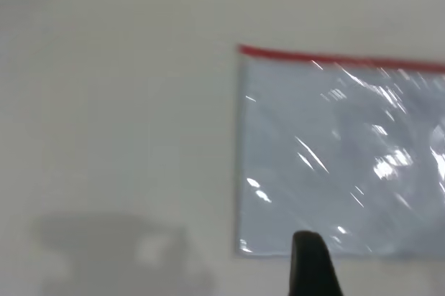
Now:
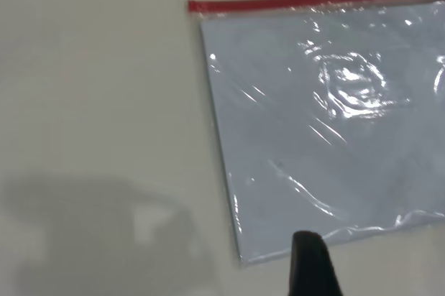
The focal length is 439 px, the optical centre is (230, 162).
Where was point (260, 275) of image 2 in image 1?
[255, 273]
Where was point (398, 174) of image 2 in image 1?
[391, 213]
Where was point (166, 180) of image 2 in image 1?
[191, 178]
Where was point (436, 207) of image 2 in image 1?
[422, 249]
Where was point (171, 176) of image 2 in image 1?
[196, 175]
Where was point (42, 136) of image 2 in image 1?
[103, 125]
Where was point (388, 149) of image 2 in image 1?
[385, 190]
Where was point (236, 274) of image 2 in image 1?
[234, 267]
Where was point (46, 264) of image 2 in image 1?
[85, 224]
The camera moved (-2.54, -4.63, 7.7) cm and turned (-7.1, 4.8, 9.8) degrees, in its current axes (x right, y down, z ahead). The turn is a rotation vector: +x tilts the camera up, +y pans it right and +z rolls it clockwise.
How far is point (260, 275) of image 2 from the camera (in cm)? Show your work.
Same point in image 1: (255, 273)
Lens distortion: small
Corrected for the turn = (255, 273) rotated by (7.1, -4.8, -9.8) degrees = (232, 214)
Shift in y = 214 - 275 = -61 px
Pixels from centre = 214 - 162 = 52 px
Depth = (focal length * move down - pixels from centre * move ahead) / shift = (439 * (-4.63) - 52 * 7.7) / (-61) = (-2032.57 - 400.4) / (-61) = -2432.97 / (-61) = 39.9 cm
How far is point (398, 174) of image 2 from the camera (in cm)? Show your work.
Same point in image 1: (391, 213)
Lens distortion: small
Corrected for the turn = (391, 213) rotated by (7.1, -4.8, -9.8) degrees = (352, 134)
Shift in x = 352 - 398 = -46 px
Pixels from centre = 352 - 230 = 122 px
Depth = (focal length * move right - pixels from centre * move ahead) / shift = (439 * (-2.54) - 122 * 7.7) / (-46) = (-1115.06 - 939.4) / (-46) = -2054.46 / (-46) = 44.7 cm
